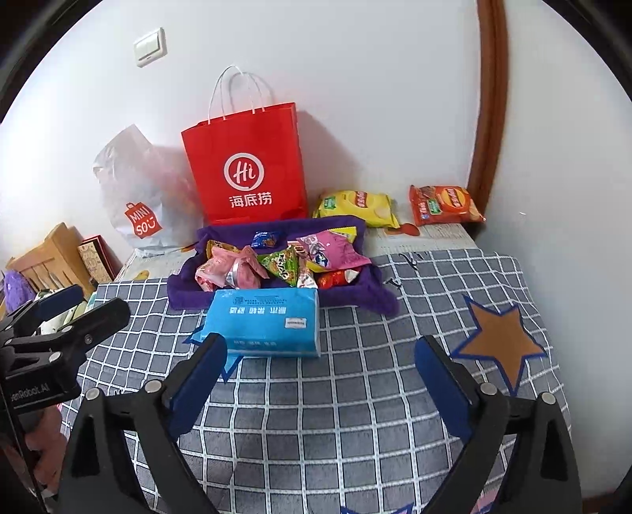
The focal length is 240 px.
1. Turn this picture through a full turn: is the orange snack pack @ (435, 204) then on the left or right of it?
right
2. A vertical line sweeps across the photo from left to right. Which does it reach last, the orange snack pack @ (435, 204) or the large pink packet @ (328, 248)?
the orange snack pack
